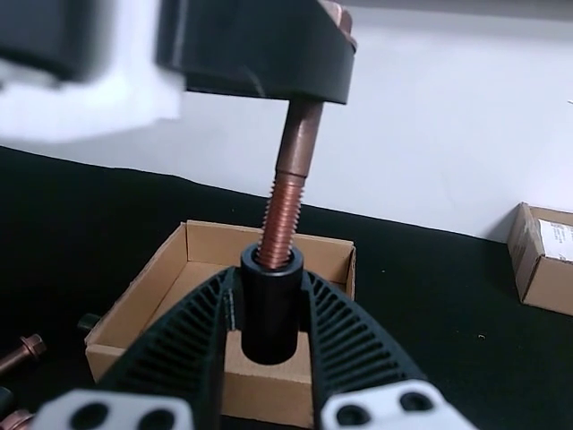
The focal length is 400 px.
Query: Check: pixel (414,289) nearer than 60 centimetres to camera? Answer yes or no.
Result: Yes
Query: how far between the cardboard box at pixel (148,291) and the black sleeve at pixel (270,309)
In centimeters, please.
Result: 22.0 centimetres
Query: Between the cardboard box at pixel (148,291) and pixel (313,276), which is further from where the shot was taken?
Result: The cardboard box at pixel (148,291)
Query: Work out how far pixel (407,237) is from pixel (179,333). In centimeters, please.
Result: 39.8 centimetres
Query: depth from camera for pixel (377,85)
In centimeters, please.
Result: 43.1 centimetres
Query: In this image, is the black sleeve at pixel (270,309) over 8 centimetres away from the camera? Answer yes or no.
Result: Yes
